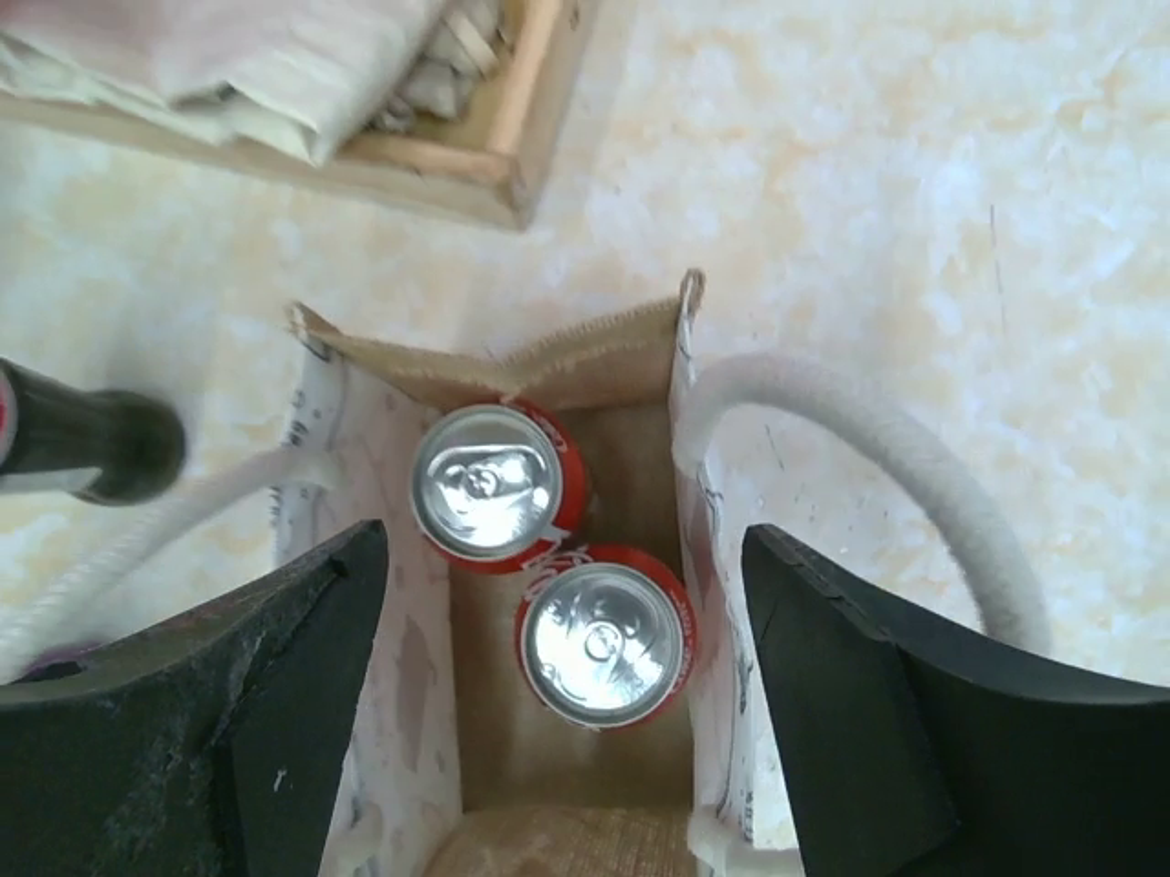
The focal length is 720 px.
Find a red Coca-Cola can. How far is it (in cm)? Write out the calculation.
Pixel: (607, 631)
Edges: (606, 545), (606, 728)
Size in pixels = 728 - 545 = 183 px
Physical size ~ 6.0 cm
Depth = focal length * physical size / size in pixels = 720 * 6.0 / 183 = 23.6 cm
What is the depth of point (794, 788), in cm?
11.6
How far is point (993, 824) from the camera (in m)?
0.064
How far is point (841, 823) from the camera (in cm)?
9.6
